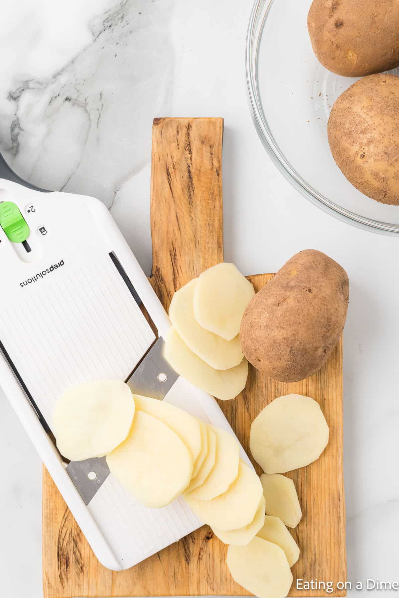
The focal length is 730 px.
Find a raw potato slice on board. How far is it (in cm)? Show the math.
Position in the image: (152, 462)
Edge pixels: (135, 414), (167, 504)
Apparent size = √((167 - 135)² + (504 - 414)²) = 96 px
Physical size ≈ 7.4 cm
Depth = focal length × physical size / apparent size = 730 × 7.4 / 96 = 56.3 cm
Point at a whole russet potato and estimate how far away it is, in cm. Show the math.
Position in the image: (296, 317)
Edge pixels: (266, 373), (330, 257)
Apparent size = √((330 - 266)² + (373 - 257)²) = 132 px
Physical size ≈ 9.9 cm
Depth = focal length × physical size / apparent size = 730 × 9.9 / 132 = 54.8 cm
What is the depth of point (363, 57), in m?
0.522
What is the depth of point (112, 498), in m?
0.584
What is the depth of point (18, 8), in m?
0.655
